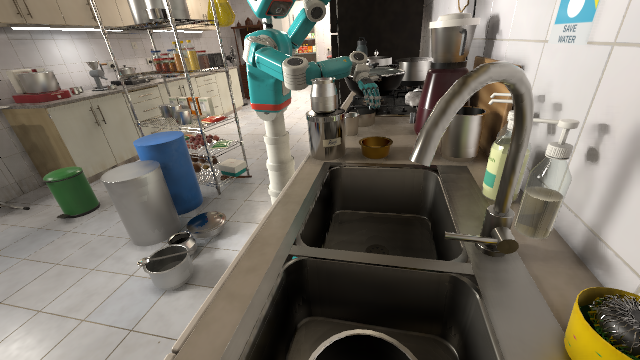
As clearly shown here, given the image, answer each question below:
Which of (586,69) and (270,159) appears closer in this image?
(586,69)

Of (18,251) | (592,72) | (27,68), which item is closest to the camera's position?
(592,72)

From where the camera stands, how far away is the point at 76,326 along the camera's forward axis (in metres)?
1.35

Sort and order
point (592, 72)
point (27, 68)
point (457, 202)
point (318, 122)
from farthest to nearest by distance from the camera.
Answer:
point (27, 68) → point (318, 122) → point (457, 202) → point (592, 72)

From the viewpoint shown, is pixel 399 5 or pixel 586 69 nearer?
pixel 586 69

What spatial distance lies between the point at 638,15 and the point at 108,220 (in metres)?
2.87

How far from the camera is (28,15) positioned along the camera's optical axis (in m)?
2.49

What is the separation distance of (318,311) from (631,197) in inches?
19.66

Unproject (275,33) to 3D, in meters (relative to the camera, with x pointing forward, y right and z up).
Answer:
(1.012, -0.165, 0.544)

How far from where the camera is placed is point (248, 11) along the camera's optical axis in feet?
20.25

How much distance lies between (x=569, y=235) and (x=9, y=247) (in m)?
3.10

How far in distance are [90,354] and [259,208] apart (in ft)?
4.11

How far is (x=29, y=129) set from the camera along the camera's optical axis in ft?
8.56

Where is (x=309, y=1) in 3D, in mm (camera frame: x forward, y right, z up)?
(1052, -41, 689)

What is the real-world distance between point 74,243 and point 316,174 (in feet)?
7.15

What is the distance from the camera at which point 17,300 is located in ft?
5.00

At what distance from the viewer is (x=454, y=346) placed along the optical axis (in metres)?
0.47

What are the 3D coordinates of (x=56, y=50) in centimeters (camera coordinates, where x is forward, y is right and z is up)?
(298.5, -288.6, 141.8)

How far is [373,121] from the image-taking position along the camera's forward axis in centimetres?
114.7

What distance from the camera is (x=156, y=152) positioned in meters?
1.96

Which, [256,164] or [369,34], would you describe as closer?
[369,34]

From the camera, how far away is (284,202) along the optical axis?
2.110 feet

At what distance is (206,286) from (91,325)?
1.777ft
